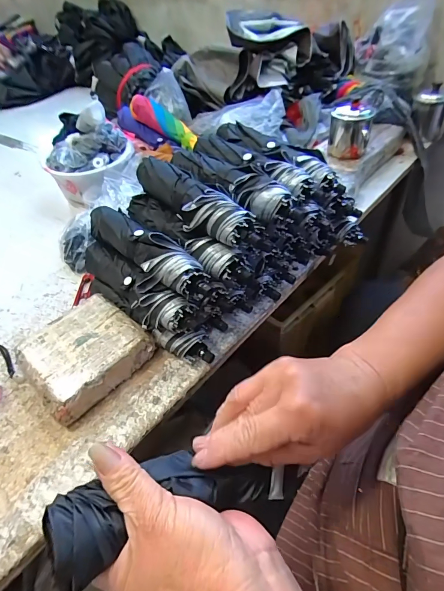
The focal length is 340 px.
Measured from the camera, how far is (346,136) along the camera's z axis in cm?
83.2

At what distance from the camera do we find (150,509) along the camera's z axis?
18.6 centimetres

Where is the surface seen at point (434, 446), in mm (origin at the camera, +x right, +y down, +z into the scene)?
(125, 89, 203)

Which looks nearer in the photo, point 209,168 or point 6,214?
point 209,168

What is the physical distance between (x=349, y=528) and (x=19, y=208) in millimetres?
849

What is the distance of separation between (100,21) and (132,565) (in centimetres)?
161.8

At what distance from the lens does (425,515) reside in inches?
6.92

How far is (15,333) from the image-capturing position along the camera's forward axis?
519 mm

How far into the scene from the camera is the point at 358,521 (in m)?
0.272

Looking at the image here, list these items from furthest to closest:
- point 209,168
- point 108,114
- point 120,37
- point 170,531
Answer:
point 120,37, point 108,114, point 209,168, point 170,531

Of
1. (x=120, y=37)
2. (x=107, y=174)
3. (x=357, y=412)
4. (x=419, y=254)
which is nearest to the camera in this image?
(x=357, y=412)

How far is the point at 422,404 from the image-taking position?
0.250 m

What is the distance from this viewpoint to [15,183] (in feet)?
2.830

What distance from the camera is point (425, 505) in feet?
0.589

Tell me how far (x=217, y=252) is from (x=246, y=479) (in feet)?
0.815

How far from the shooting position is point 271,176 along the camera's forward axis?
449 millimetres

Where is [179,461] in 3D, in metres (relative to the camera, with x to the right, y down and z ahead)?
(-0.030, 0.115, 0.239)

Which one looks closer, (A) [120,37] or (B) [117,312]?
(B) [117,312]

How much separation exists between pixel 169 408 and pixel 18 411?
0.191 metres

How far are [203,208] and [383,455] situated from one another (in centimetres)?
30.5

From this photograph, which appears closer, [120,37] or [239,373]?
[239,373]

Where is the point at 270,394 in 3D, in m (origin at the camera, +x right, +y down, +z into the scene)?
(0.033, 0.067, 0.231)

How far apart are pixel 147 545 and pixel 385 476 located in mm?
187
